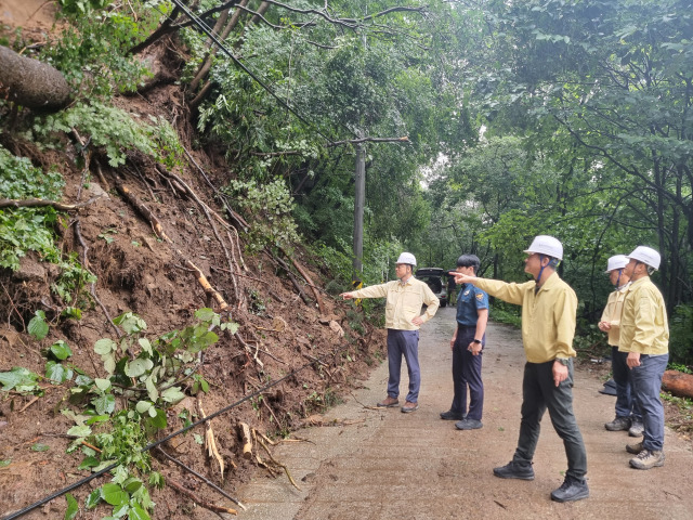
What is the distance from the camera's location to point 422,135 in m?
14.1

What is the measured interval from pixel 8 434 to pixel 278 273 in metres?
5.96

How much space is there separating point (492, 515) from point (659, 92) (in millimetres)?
10371

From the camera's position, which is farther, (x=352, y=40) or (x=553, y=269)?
(x=352, y=40)

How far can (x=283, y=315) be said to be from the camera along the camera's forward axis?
285 inches

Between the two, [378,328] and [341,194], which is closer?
[378,328]

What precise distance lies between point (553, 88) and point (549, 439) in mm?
8580

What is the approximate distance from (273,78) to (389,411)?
637 centimetres

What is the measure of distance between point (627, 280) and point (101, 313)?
6.23 m

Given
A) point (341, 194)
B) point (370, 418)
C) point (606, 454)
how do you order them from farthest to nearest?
1. point (341, 194)
2. point (370, 418)
3. point (606, 454)

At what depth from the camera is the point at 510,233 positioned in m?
14.5

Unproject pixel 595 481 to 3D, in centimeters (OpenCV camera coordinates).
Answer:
(215, 192, 392)

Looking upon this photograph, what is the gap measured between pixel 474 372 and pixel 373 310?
24.8 ft

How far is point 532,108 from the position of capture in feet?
34.0

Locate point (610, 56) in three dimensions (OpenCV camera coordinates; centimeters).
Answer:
(598, -460, 1024)

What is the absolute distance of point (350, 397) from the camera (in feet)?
22.0

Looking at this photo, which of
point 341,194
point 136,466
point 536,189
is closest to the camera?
point 136,466

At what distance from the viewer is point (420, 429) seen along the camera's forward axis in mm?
5289

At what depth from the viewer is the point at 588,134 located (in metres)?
11.3

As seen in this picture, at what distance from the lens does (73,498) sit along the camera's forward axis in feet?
8.14

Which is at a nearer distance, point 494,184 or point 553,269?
point 553,269

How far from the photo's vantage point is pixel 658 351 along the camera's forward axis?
439 cm

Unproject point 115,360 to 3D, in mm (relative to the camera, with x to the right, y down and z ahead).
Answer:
(-1771, 767, 3461)
